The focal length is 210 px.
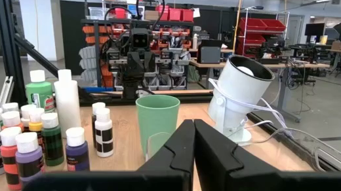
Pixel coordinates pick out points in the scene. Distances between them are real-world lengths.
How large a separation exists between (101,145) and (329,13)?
6217mm

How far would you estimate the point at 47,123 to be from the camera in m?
0.39

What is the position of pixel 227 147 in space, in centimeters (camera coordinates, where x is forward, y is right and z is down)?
(7.3, 1.9, 1.8)

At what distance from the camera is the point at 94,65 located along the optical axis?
8.200ft

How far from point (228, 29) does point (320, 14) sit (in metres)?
2.35

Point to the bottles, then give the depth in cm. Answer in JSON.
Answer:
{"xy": [33, 135], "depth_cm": 32.2}

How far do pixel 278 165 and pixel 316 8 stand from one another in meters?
5.84

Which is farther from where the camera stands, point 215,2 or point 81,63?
point 215,2

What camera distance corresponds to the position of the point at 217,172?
67 mm

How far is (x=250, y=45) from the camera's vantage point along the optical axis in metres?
3.55

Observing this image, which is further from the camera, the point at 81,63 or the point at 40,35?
the point at 40,35

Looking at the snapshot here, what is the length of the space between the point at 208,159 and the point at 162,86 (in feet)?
7.56

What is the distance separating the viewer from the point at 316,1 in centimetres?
473.7

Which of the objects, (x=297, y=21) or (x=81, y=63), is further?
(x=297, y=21)

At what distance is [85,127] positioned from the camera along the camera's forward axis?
0.57 metres

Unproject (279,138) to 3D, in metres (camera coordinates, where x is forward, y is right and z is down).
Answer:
(0.530, 0.272, 0.107)

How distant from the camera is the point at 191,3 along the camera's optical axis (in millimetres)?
4639

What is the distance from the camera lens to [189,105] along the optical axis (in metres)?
0.77
